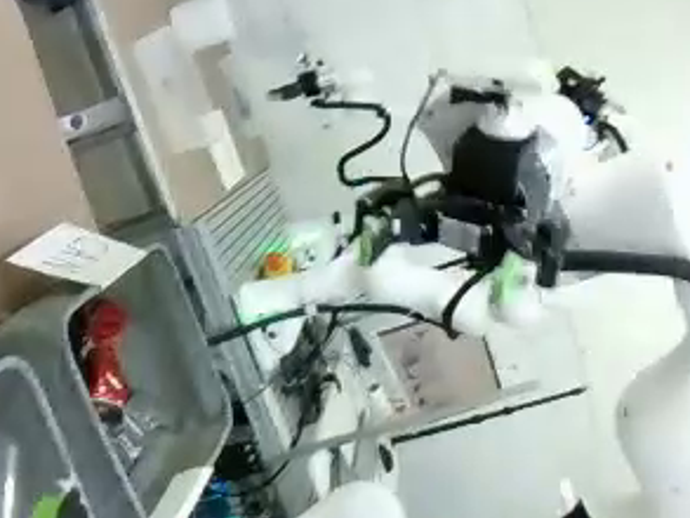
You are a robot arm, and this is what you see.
Estimate how far from the lens point (15, 377) is. Answer in metres. Answer in JSON.
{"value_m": 0.6}

What's the length of the vector from point (429, 382) to point (227, 354), in metres? Answer in JSON.
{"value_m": 1.5}

Distance of point (307, 342) from camera < 1 m? Answer in JSON.
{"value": false}

